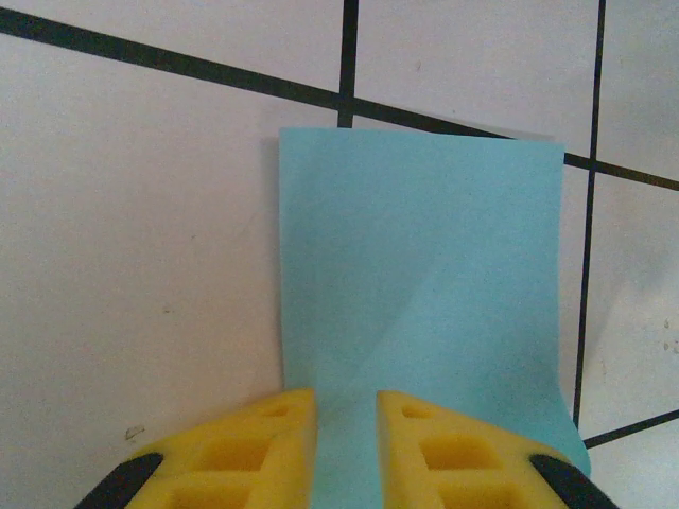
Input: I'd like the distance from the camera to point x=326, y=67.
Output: 3.6 inches
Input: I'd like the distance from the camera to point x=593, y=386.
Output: 6.0 inches
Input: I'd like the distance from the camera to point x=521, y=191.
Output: 5.0 inches
